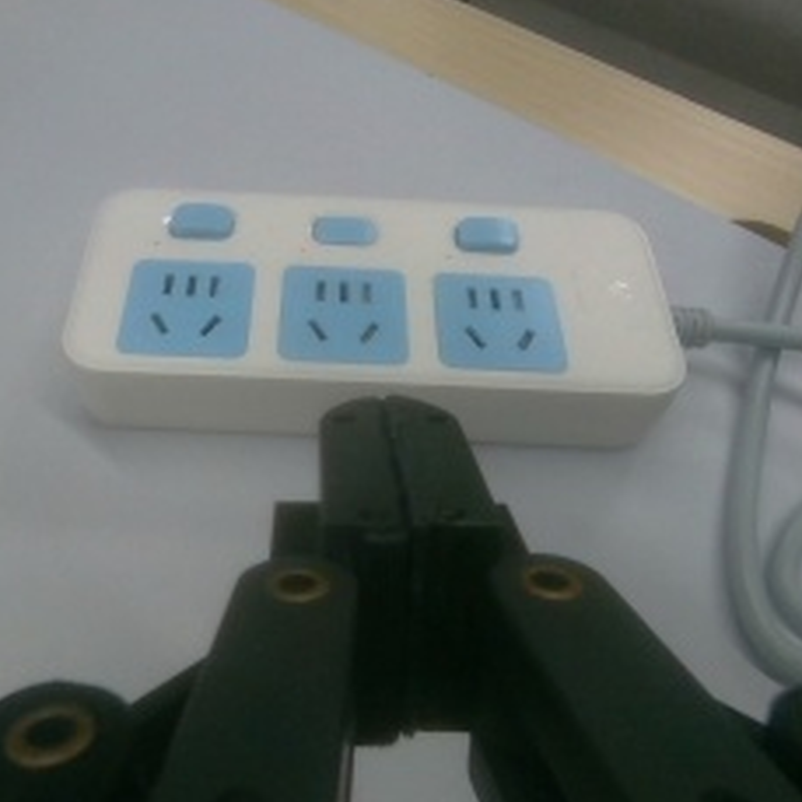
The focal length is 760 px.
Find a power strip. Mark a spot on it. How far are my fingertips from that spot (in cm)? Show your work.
Where the fingertips would meet: at (374, 453), depth ≈ 11.2 cm
Power strip: at (369, 323), depth ≈ 20.5 cm
Ahead = object depth - fingertip depth = 20.5 - 11.2 = 9.3 cm
Right of the fingertips ≈ 0.6 cm
Down from the fingertips ≈ -2.9 cm
Distance = sqrt(ahead^2 + right^2 + down^2) = sqrt(9.3^2 + 0.6^2 + (-2.9)^2) = 9.8 cm
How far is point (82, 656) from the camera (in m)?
0.18
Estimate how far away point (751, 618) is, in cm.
18.9
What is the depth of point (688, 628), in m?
0.19
